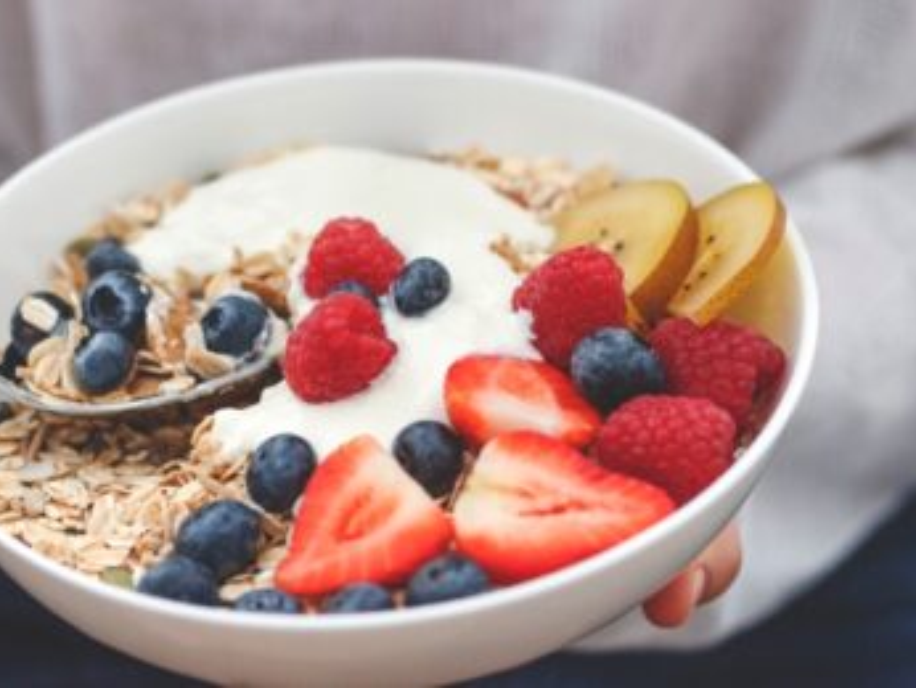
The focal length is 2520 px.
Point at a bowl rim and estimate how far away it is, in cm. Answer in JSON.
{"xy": [403, 615], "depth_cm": 41.7}
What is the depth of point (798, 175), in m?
0.614
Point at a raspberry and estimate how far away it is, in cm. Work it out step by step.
Position in the image: (668, 443)
Edges: (599, 437), (732, 448)
Apparent span = √((732 - 599)² + (448 - 437)²) = 133 px
Real span ≈ 2.3 cm
Distance from the camera = focal length × real span / apparent span = 2520 × 2.3 / 133 = 43.6 cm
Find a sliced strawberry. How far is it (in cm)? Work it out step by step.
Position in the image: (546, 506)
Edges: (456, 512), (671, 501)
Apparent span = √((671 - 456)² + (512 - 501)²) = 215 px
Real span ≈ 3.7 cm
Distance from the camera = focal length × real span / apparent span = 2520 × 3.7 / 215 = 43.4 cm
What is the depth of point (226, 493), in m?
0.463
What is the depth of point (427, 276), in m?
0.484
